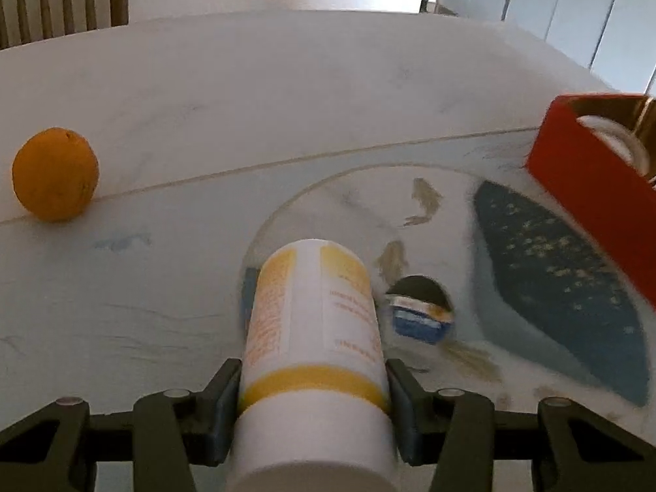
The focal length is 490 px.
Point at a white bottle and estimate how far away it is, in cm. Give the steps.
Pixel: (311, 333)
Endpoints: (241, 372), (386, 372)
Span in the image = 386 - 241 = 145 px
Real span ≈ 3.8 cm
Depth = focal length × real span / span in the image = 490 × 3.8 / 145 = 12.8 cm
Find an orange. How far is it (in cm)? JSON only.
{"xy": [55, 173], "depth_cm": 24.2}
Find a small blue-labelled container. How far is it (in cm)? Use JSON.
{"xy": [419, 310], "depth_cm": 23.0}
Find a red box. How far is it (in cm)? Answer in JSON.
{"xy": [619, 216], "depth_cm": 28.4}
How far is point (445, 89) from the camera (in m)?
0.438
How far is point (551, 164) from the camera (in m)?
0.332
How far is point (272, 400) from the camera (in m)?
0.113
